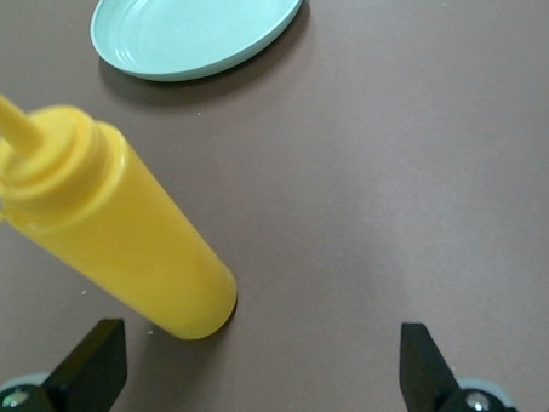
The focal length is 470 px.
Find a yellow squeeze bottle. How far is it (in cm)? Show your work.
Pixel: (73, 187)
Endpoints: (56, 255), (130, 145)
Size in the image = sqrt((130 - 56)^2 + (255 - 145)^2) = 133 px
Actual size: about 4.5 cm
Depth = focal length * actual size / size in the image = 470 * 4.5 / 133 = 15.9 cm
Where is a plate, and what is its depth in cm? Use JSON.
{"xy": [202, 3], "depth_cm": 43.0}
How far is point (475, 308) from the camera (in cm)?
23.8
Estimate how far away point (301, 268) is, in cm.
27.0
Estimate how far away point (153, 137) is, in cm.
35.4
